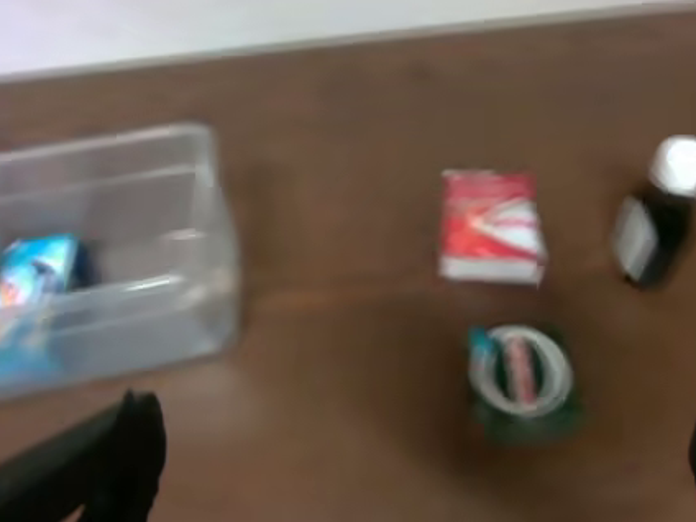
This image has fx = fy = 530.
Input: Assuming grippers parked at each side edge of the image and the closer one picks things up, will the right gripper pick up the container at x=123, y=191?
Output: No
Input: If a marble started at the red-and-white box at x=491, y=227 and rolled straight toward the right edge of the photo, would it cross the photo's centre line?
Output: No
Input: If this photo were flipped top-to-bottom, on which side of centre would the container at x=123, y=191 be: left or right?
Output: Left
